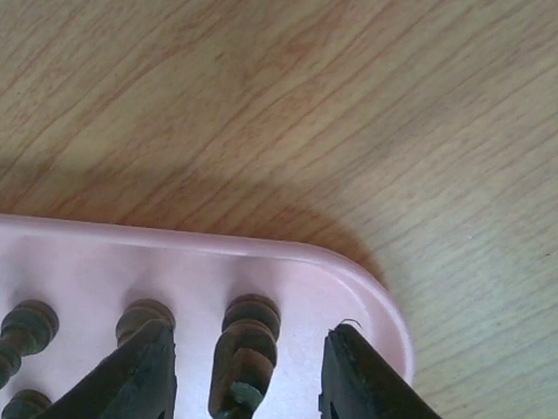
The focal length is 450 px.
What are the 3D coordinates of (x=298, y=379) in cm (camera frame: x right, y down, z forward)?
(0.6, 5.2, 14.1)

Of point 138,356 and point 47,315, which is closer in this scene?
point 138,356

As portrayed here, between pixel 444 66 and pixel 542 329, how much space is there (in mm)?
81

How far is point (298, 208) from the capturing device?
0.125m

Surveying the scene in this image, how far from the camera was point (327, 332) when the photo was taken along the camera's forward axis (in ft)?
0.442

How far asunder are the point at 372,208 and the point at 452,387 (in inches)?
2.50

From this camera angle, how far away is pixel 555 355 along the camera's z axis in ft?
0.450

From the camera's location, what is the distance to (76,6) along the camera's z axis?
4.27 inches

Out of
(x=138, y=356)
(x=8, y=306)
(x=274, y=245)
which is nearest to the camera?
(x=138, y=356)

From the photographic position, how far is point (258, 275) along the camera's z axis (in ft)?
0.424

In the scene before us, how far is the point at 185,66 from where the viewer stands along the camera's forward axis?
113 millimetres

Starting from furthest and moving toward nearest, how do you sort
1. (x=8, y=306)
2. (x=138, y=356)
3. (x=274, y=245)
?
(x=8, y=306), (x=274, y=245), (x=138, y=356)

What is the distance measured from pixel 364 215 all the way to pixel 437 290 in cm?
3.1

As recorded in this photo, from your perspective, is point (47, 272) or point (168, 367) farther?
point (47, 272)

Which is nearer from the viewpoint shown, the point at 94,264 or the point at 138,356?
the point at 138,356

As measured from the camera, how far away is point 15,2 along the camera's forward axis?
0.109 m

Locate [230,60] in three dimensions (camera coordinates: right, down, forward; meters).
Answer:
(-0.012, -0.038, 0.112)

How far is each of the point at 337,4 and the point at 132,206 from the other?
7.7cm

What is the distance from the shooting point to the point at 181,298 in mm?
133

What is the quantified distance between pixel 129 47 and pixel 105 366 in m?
0.079

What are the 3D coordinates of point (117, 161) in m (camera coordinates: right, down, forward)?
(-0.045, -0.013, 0.122)

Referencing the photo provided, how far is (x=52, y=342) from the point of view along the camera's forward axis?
14.0 cm

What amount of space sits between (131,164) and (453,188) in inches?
3.42
